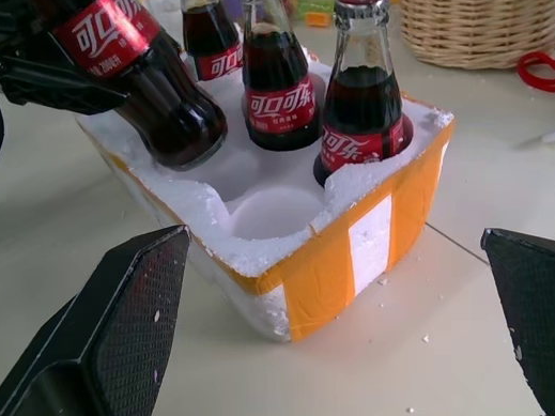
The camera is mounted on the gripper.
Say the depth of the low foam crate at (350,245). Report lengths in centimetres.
~24.1 centimetres.
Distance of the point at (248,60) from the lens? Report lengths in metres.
~0.284 metres.
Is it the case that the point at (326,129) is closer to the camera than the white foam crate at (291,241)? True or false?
False.
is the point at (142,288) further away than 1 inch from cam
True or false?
True.
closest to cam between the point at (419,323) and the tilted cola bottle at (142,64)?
The tilted cola bottle at (142,64).
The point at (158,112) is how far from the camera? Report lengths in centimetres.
~24.6 centimetres.
